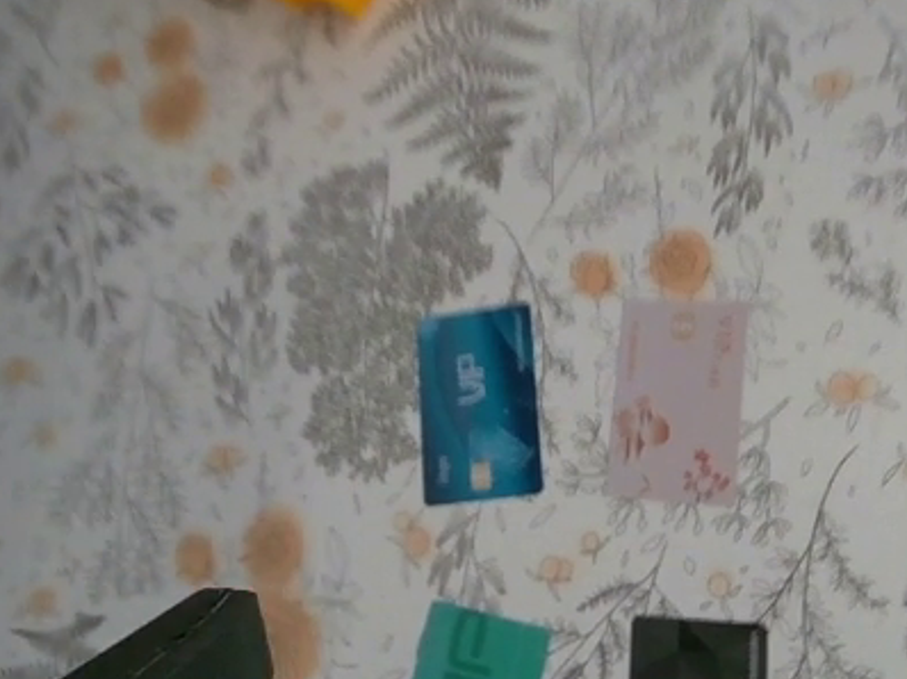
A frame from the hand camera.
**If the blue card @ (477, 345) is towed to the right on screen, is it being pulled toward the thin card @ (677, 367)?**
Yes

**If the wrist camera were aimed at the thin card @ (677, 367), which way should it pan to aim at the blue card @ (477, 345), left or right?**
Left

